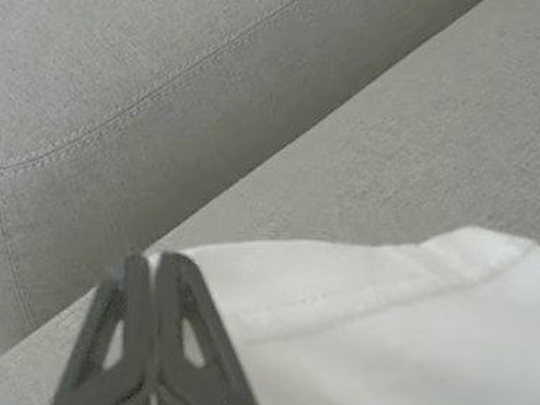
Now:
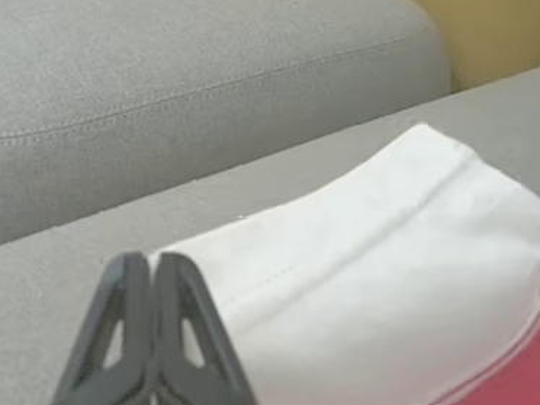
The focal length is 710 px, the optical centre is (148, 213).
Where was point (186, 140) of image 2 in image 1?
[232, 100]
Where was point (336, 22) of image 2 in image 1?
out of view
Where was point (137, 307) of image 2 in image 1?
on the gripper
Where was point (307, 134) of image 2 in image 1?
[361, 51]
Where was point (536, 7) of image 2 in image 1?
out of view
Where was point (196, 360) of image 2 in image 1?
on the gripper
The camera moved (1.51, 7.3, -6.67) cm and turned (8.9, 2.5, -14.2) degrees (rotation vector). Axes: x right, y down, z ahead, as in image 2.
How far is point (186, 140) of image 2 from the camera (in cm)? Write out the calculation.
Same point in image 1: (232, 100)
Lens distortion: small
Without the rotation = (232, 100) rotated by (-8.9, -2.5, 14.2) degrees = (212, 230)
Parallax in y = 230 - 140 = 90 px
Pixels from centre = 230 - 213 = 17 px
Depth = (focal length · move down - pixels from centre · move ahead) / parallax = (710 · 7.3 - 17 · (-6.67)) / 90 = (5183 - (-113.39)) / 90 = 5296.39 / 90 = 58.8 cm
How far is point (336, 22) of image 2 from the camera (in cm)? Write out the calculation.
Same point in image 1: out of view, so can't triangulate
Depth by eye ≈ 67.3 cm
